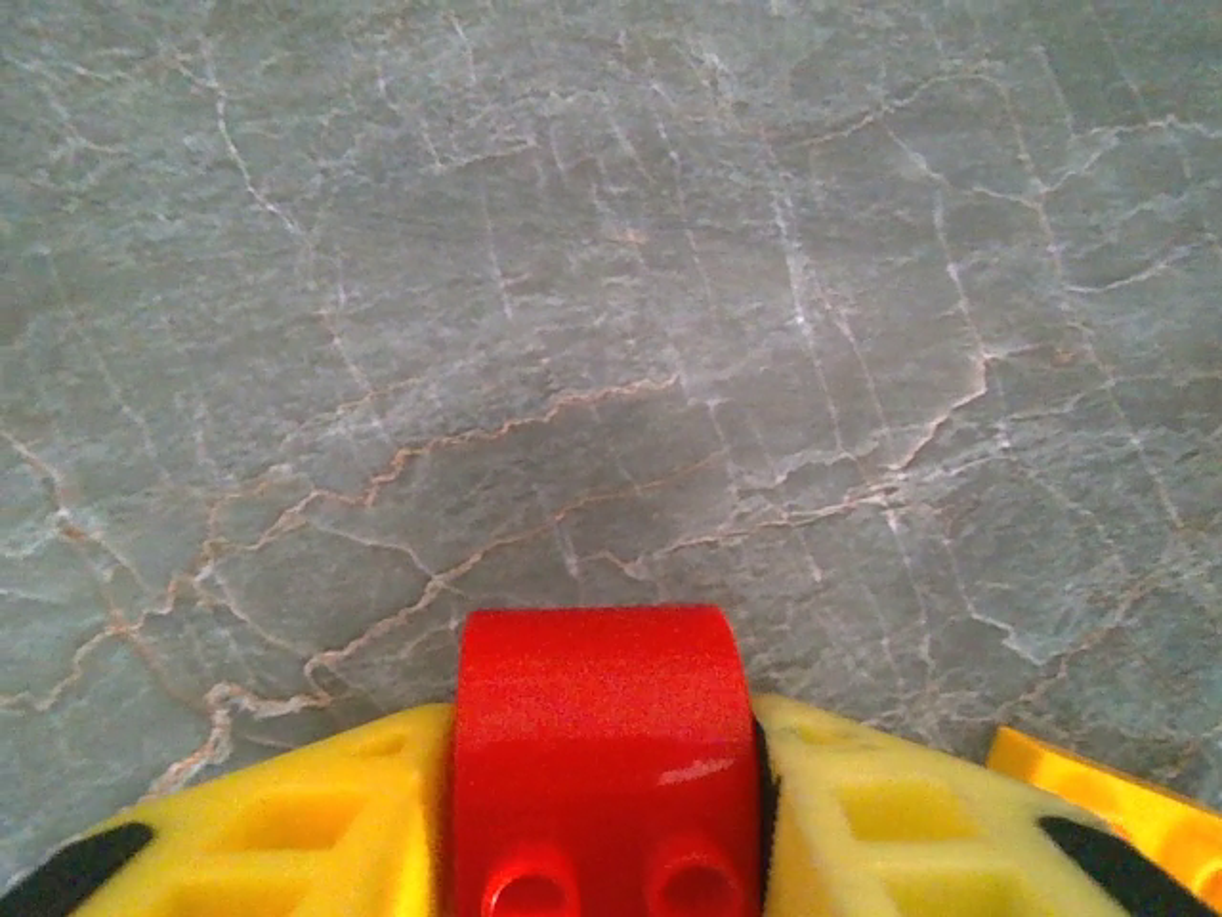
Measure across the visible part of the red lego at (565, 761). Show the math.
True span ≈ 3.1 cm
Endpoints: (453, 761), (755, 761)
Span in the image = 755 - 453 = 302 px
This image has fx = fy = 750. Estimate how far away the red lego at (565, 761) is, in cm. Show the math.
Distance = focal length · true span / span in the image = 750 · 3.1 / 302 = 7.7 cm
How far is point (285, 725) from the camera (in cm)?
9.2
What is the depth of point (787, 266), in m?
0.097
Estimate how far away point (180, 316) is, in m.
0.090
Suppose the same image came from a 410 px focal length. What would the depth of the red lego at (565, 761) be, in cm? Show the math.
Distance = focal length · true span / span in the image = 410 · 3.1 / 302 = 4.2 cm
